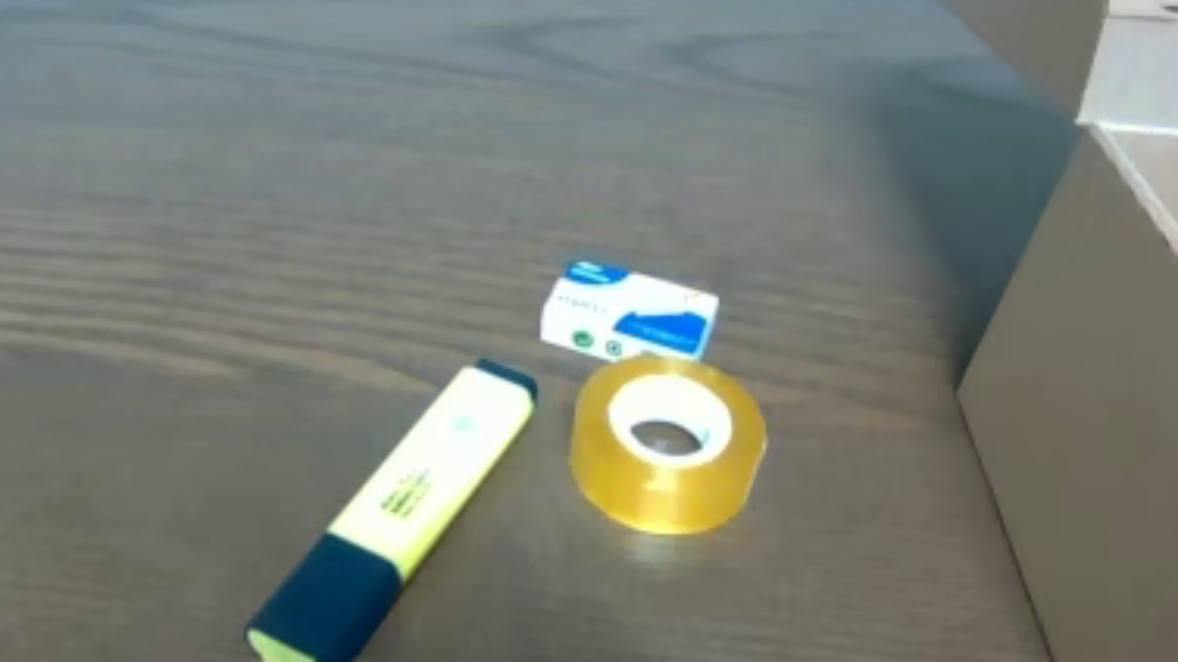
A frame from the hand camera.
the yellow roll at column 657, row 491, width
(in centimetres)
approximately 5.3 centimetres
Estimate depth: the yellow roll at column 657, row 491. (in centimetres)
approximately 28.1 centimetres
